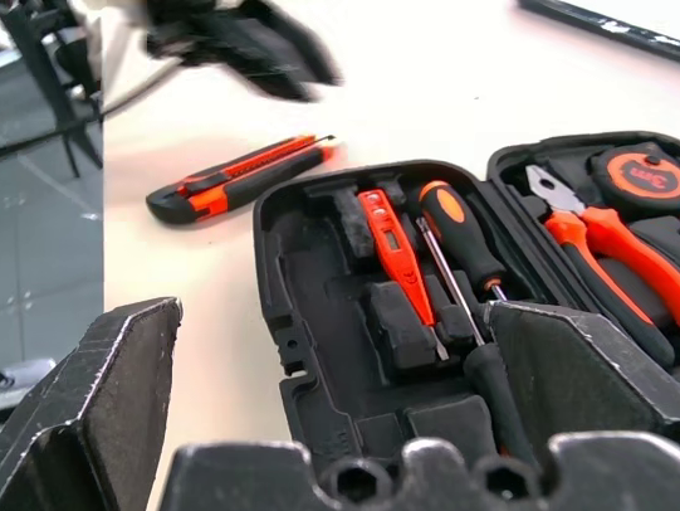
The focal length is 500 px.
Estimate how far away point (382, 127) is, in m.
0.392
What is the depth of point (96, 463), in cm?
6.1
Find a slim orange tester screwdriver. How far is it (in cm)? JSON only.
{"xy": [397, 251], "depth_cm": 26.5}
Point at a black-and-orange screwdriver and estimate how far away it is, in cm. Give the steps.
Position in the image: (460, 246)
Edge pixels: (449, 252), (482, 230)
Apparent size = sqrt((482 - 449)^2 + (252 - 230)^2) = 40 px
Physical size: about 2.2 cm
Distance = focal length * physical size / apparent size = 500 * 2.2 / 40 = 27.5 cm
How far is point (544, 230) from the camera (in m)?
0.260
